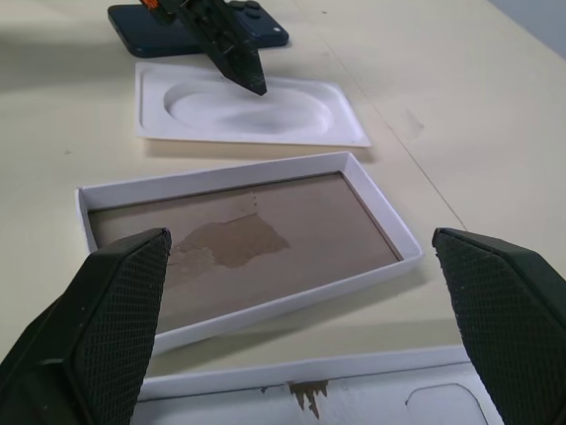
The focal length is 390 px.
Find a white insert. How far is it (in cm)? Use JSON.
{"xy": [185, 102], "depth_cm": 30.0}
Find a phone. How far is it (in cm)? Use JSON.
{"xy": [147, 38], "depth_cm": 32.6}
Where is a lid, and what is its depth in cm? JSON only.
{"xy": [90, 343], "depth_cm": 6.0}
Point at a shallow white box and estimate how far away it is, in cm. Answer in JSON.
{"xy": [121, 195], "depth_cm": 21.7}
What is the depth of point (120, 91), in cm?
29.1
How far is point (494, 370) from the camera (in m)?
0.077
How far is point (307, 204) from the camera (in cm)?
25.8
